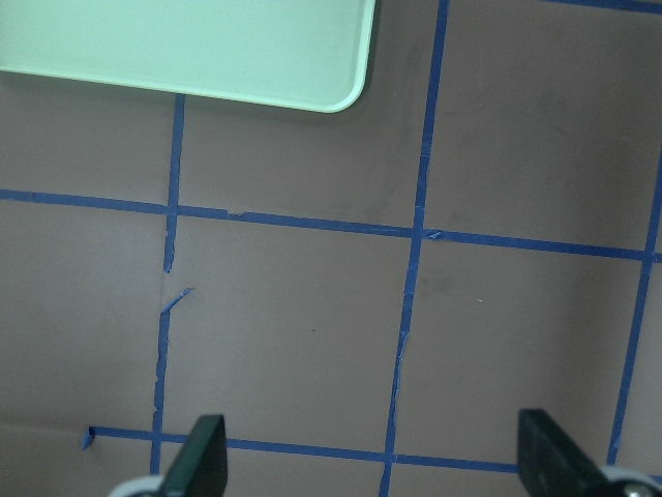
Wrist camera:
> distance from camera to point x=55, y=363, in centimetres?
roughly 49cm
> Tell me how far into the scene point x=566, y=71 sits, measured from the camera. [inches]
roughly 18in
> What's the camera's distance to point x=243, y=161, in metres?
roughly 0.47m
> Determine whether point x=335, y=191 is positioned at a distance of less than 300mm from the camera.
no
